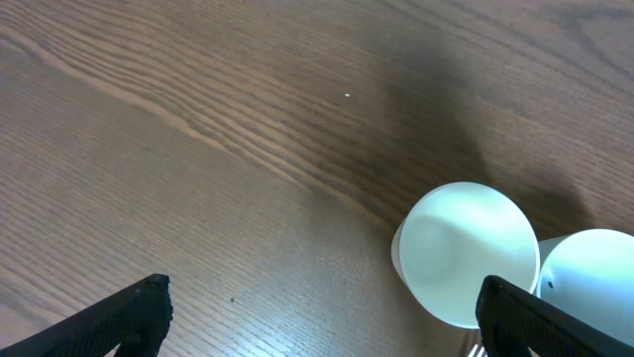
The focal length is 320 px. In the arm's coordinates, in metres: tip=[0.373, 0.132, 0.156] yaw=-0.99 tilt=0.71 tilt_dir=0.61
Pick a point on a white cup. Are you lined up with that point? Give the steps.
White cup: at (466, 239)
Spot straight below the gripper: (322, 272)
Offset right in the image ≈ 0.111 m
Offset up in the image ≈ 0.027 m
Image right, in the arm's axes = (cos(yaw), sin(yaw)) = (cos(-0.99), sin(-0.99)) = (0.549, -0.836)
Image up, in the arm's axes = (-sin(yaw), cos(yaw)) = (0.836, 0.549)
Move = offset right × image right + offset up × image up = 0.111 × (0.549, -0.836) + 0.027 × (0.836, 0.549) = (0.084, -0.078) m
New position = tip + move = (0.373, 0.132) + (0.084, -0.078) = (0.457, 0.054) m
Distance to move = √(0.084² + (-0.078)²) = 0.115 m
Lined up (within 0.02 m)? 0.115 ≥ 0.02, so no
